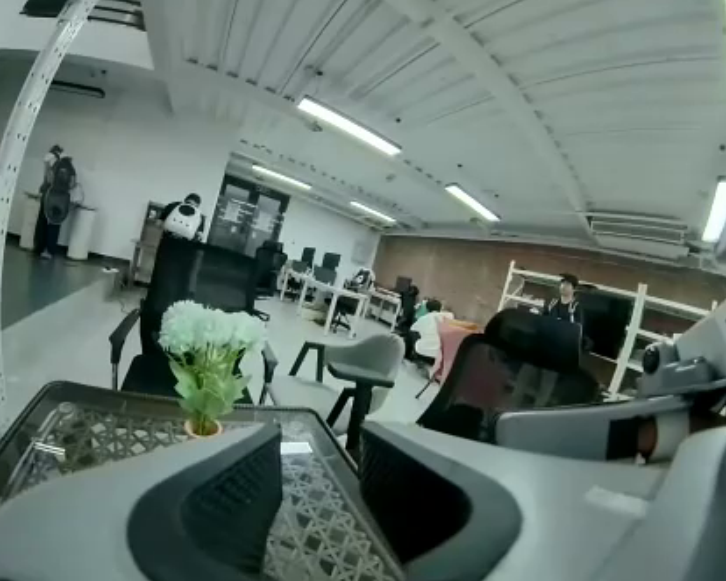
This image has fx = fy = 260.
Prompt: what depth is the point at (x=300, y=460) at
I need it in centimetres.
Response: About 45.0 centimetres from the camera.

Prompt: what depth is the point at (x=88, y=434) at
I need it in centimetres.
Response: The depth is 25.8 centimetres.

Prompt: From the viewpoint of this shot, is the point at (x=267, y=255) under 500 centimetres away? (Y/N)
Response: Y

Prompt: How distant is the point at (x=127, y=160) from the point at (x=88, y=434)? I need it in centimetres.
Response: They're about 408.4 centimetres apart.

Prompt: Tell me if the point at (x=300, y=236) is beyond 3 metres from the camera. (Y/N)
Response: Y

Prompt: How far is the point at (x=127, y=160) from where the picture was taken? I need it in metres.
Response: It's about 2.528 metres away.

